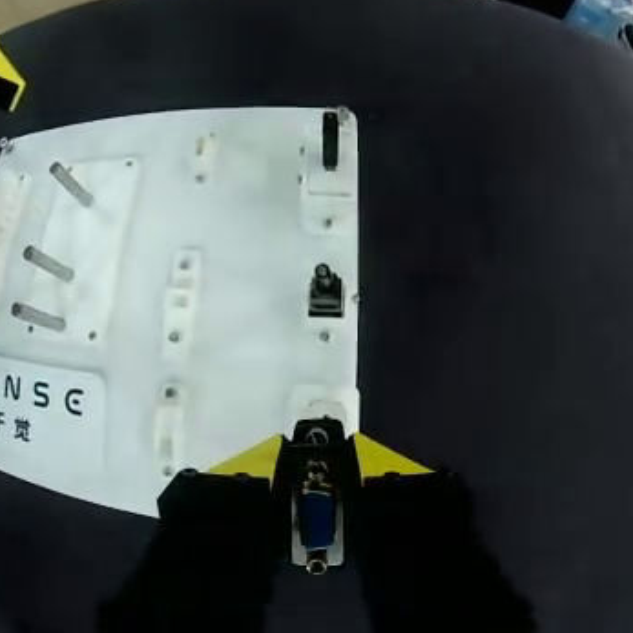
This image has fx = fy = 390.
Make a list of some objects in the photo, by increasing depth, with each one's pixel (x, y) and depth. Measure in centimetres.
metal rod: [33, 316], 15.5 cm
metal rod: [61, 270], 17.8 cm

